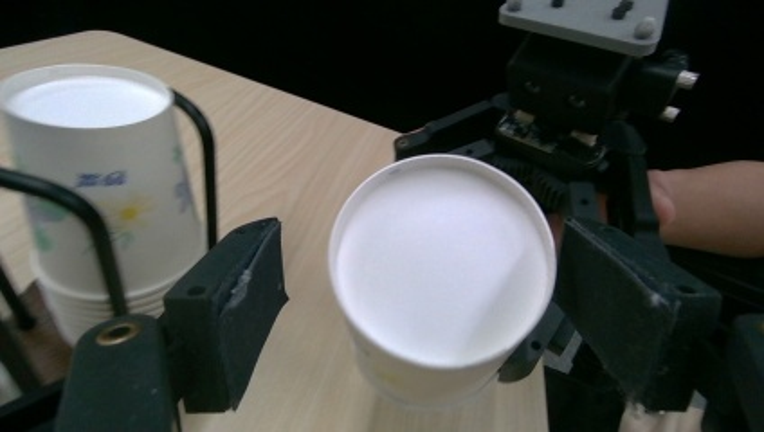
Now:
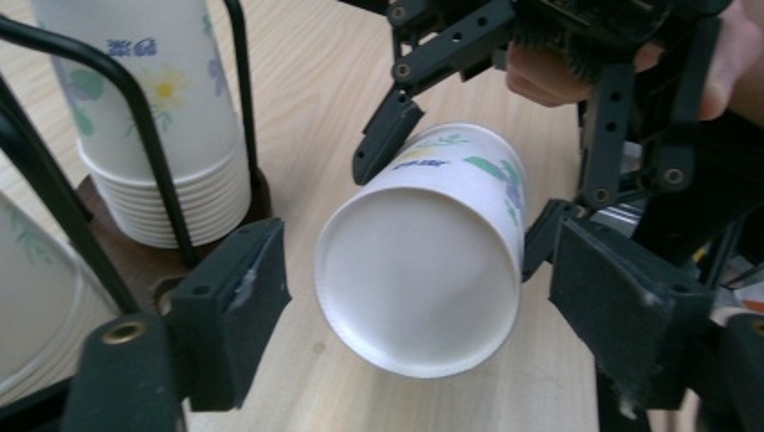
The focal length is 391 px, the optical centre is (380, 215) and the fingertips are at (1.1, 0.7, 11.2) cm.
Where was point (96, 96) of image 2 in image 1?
[58, 219]
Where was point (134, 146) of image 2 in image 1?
[89, 263]
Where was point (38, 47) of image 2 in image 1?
[10, 187]
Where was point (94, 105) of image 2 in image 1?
[55, 227]
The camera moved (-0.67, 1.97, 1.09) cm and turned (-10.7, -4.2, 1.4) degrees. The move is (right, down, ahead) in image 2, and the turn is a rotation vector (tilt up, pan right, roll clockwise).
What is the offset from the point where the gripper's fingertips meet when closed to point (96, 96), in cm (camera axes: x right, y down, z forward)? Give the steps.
Same point in image 1: (58, 219)
Lens distortion: small
Corrected for the turn = (58, 219) rotated by (10.7, 4.2, -1.4) degrees = (99, 154)
Disparity in y = 154 − 96 = 58 px
Pixels from centre = 154 − 215 = -61 px
Depth = (focal length × move down − pixels from centre × move ahead) / disparity = (391 × 1.97 − (-61) × 1.09) / 58 = (770.27 − (-66.49)) / 58 = 836.76 / 58 = 14.4 cm
Right of the camera = (x − centre x) × depth / focal length = (96 − 380) × 14.4 / 391 = -10.5 cm
Down from the camera = (y − centre y) × depth / focal length = (96 − 215) × 14.4 / 391 = -4.4 cm
From the fingertips = (right, down, depth) − fingertips = (-10.5, -4.4, 14.4) − (1.1, 0.7, 11.2) = (-11.6, -5.1, 3.2) cm
Between the fingers? no
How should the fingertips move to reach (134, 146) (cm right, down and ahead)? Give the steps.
Same point in image 1: (89, 263)
Lens distortion: small
Corrected for the turn = (89, 263) rotated by (10.7, 4.2, -1.4) degrees = (133, 195)
Disparity in y = 195 − 146 = 49 px
Pixels from centre = 195 − 215 = -20 px
Depth = (focal length × move down − pixels from centre × move ahead) / disparity = (391 × 1.97 − (-20) × 1.09) / 49 = (770.27 − (-21.8)) / 49 = 792.07 / 49 = 16.2 cm
Right of the camera = (x − centre x) × depth / focal length = (134 − 380) × 16.2 / 391 = -10.2 cm
Down from the camera = (y − centre y) × depth / focal length = (146 − 215) × 16.2 / 391 = -2.9 cm
From the fingertips = (right, down, depth) − fingertips = (-10.2, -2.9, 16.2) − (1.1, 0.7, 11.2) = (-11.3, -3.6, 5.0) cm
Between the fingers? no
